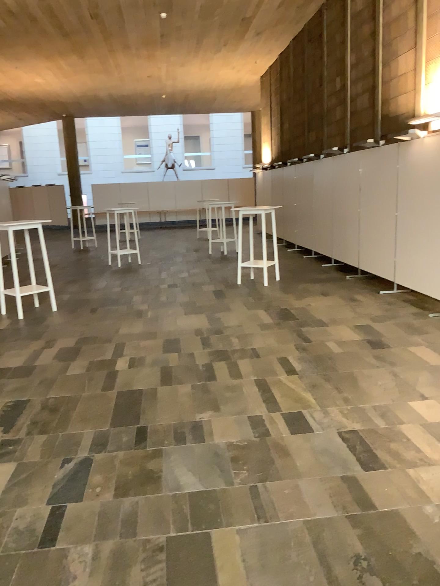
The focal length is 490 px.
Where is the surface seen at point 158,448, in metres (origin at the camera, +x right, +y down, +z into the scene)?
(-0.36, 0.95, 2.85)

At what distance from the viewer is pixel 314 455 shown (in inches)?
106

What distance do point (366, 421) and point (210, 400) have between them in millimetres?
1062

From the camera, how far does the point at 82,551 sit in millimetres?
2055

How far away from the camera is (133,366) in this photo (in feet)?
13.7

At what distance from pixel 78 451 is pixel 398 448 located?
6.02 ft

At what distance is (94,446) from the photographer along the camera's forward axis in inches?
114

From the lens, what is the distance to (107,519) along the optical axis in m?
2.24

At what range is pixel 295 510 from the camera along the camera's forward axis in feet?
7.37

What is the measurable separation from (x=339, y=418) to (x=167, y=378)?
1429 mm

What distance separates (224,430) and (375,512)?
1069 mm

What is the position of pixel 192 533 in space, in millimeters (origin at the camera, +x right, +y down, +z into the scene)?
(-116, 1076, 2125)

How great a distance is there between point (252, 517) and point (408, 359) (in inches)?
92.9

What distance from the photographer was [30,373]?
412 cm

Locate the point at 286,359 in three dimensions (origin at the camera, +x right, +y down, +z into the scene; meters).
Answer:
(0.58, 0.63, 4.20)

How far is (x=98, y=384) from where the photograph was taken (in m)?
3.82

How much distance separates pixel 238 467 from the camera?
2621 mm
